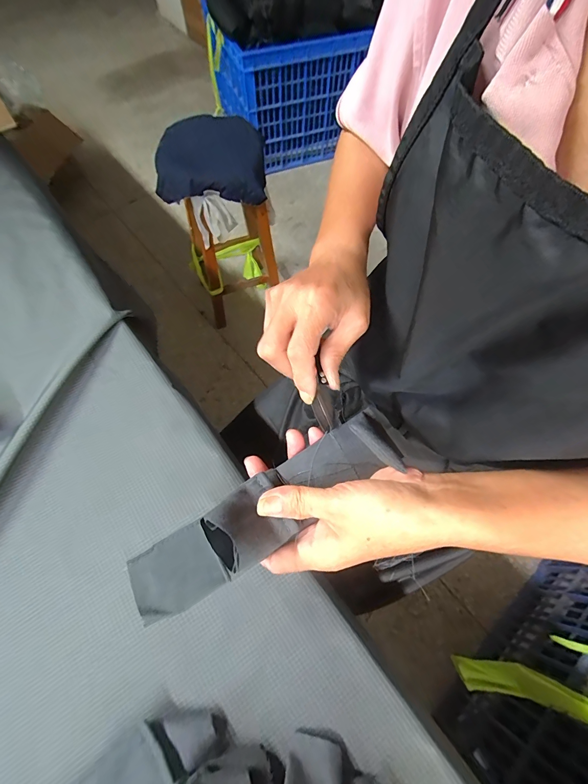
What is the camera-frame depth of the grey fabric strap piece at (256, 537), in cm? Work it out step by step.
Opposite edges: (134, 598), (387, 436)
True size parallel to the image plane: about 19.0 cm
Apparent size = sqrt((387 - 134)^2 + (598 - 436)^2) = 300 px
Focal length: about 330 px
Distance = focal length * true size / apparent size = 330 * 19.0 / 300 = 20.9 cm
